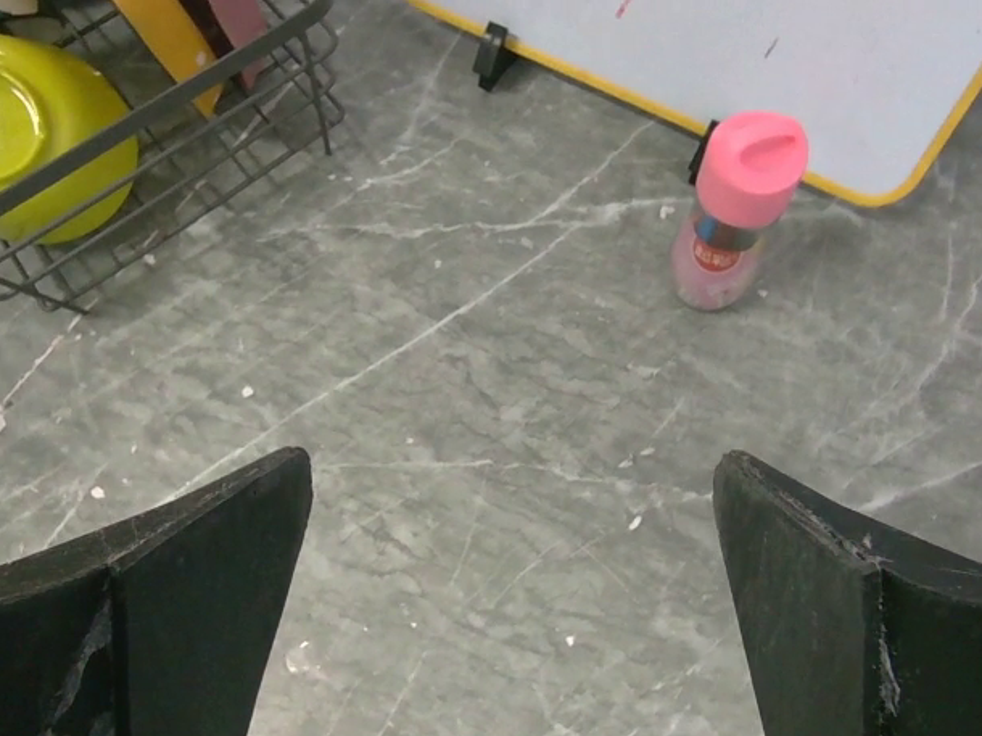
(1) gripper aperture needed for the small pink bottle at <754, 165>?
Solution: 1.4 inches.
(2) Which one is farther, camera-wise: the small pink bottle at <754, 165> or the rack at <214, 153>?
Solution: The rack.
